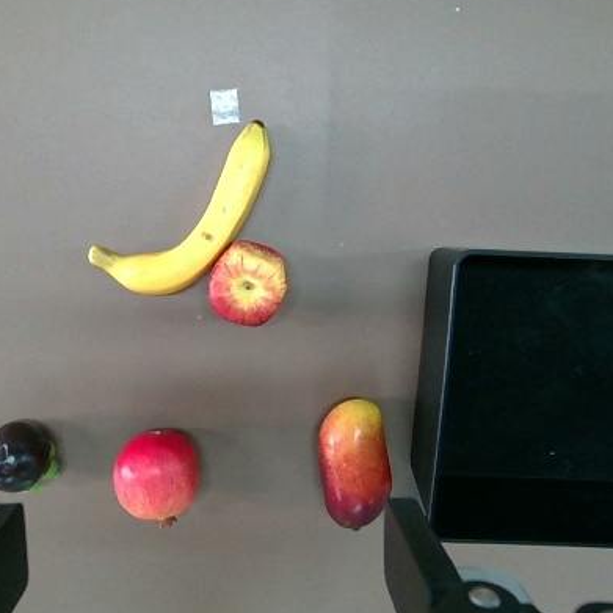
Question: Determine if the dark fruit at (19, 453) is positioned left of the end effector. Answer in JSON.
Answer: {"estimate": true}

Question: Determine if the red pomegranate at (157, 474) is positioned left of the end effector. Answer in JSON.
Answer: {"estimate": true}

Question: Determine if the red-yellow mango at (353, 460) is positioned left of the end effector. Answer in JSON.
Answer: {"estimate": false}

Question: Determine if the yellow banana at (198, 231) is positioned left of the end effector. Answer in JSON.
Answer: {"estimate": true}

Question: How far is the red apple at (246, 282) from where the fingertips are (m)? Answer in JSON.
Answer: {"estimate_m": 0.340}

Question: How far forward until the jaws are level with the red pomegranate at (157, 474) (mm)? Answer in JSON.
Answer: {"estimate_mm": 351}

